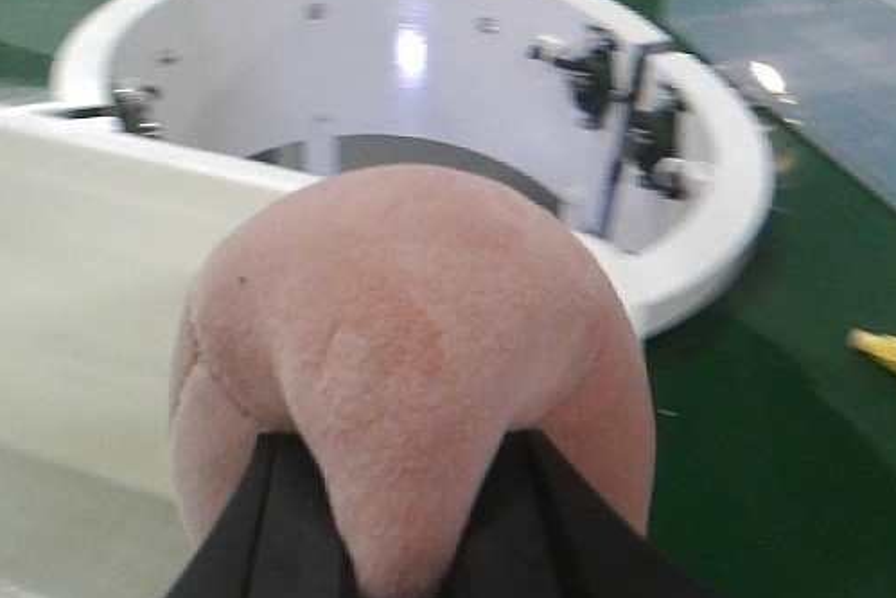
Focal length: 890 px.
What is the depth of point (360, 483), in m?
0.093
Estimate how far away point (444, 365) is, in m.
0.098
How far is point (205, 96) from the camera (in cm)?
97.6
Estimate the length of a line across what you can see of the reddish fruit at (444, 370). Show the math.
Real size ≈ 6.7 cm
Endpoints: (173, 467), (623, 307)
Apparent size = √((623 - 173)² + (467 - 307)²) = 478 px
